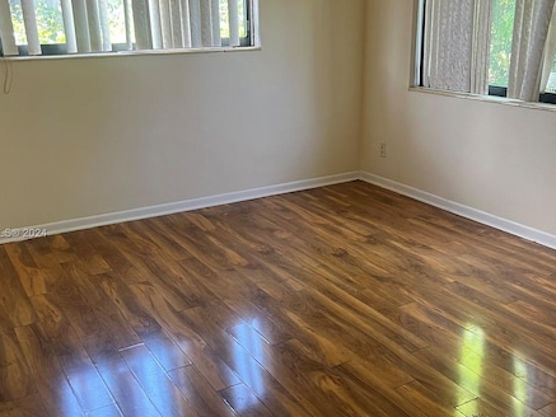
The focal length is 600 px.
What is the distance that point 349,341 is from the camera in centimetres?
246

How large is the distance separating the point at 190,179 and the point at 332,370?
221 cm

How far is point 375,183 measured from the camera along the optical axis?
4.72 metres

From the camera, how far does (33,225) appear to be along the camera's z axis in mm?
3705

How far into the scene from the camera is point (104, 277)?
3.11 meters

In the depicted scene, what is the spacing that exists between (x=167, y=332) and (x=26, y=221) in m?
1.60

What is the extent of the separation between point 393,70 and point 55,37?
2.27m

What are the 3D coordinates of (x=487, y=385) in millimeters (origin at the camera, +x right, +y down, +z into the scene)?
(760, 643, 2140)

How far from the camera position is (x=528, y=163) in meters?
3.49

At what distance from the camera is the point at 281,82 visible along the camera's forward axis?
432 centimetres

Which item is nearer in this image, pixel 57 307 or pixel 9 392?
pixel 9 392

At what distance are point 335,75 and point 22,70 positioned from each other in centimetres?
216

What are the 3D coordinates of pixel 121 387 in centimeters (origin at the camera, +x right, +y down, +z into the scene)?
(-57, 65, 218)

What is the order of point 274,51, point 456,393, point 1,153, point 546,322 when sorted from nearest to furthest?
point 456,393 → point 546,322 → point 1,153 → point 274,51

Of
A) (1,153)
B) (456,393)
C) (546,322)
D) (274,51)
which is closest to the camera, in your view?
(456,393)

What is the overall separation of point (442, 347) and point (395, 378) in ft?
1.01

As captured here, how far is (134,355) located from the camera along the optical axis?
94.1 inches

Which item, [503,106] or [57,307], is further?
[503,106]

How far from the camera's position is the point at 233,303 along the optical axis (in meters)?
2.81

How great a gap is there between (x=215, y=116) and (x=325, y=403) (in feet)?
8.22

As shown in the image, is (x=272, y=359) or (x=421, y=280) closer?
(x=272, y=359)

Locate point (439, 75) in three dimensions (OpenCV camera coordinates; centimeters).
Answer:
(108, -88, 402)

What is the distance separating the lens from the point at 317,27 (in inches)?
172
